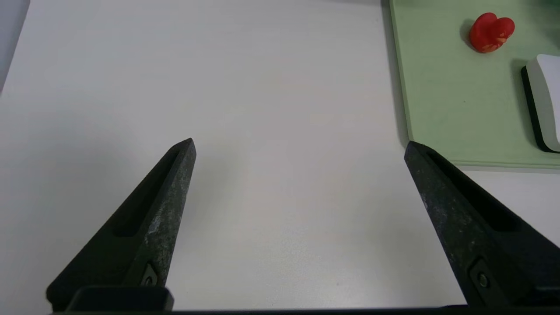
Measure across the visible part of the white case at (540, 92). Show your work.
Real size ≈ 12.1 cm
Opposite edges: (540, 54), (540, 149)
Size in the image = 149 - 54 = 95 px
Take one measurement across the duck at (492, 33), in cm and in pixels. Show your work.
Real size ≈ 4.5 cm
Opposite edges: (476, 20), (503, 43)
Size in the image = √((503 - 476)² + (43 - 20)²) = 35 px
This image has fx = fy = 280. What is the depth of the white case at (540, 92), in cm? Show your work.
Depth = focal length · real size / size in the image = 280 · 12.1 / 95 = 35.7 cm
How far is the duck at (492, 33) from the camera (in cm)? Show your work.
Depth = focal length · real size / size in the image = 280 · 4.5 / 35 = 36.0 cm
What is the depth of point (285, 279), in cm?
26.1
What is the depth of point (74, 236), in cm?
24.7
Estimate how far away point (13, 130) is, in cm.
26.6
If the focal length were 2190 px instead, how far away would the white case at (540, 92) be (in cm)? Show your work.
Depth = focal length · real size / size in the image = 2190 · 12.1 / 95 = 278.9 cm
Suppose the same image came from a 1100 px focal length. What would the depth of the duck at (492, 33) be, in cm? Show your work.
Depth = focal length · real size / size in the image = 1100 · 4.5 / 35 = 141.4 cm
